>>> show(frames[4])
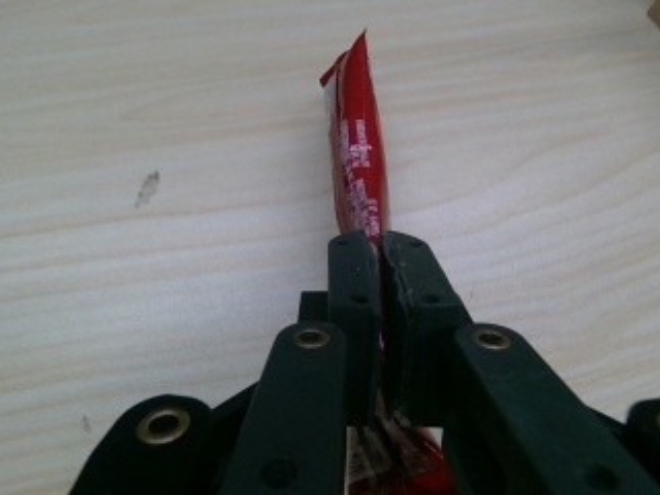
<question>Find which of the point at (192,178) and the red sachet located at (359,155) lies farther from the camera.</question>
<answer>the point at (192,178)</answer>
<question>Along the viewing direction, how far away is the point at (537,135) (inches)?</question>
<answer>7.4 in</answer>
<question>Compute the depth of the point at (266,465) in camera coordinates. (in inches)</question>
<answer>2.0 in</answer>
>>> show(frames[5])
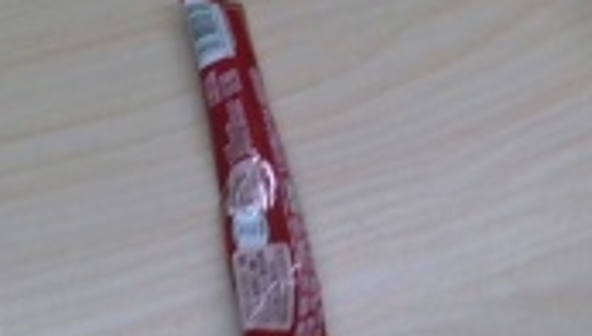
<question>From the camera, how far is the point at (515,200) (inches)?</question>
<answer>9.0 in</answer>
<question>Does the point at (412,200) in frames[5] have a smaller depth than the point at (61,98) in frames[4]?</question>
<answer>no</answer>
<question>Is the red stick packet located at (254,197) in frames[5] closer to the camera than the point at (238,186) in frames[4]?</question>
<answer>no</answer>
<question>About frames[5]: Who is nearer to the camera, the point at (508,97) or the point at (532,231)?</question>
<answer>the point at (532,231)</answer>
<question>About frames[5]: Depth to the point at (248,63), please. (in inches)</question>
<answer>9.7 in</answer>
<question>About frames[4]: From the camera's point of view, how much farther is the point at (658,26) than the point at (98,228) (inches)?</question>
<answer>2.8 in</answer>
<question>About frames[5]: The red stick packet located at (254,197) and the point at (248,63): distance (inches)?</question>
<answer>2.3 in</answer>
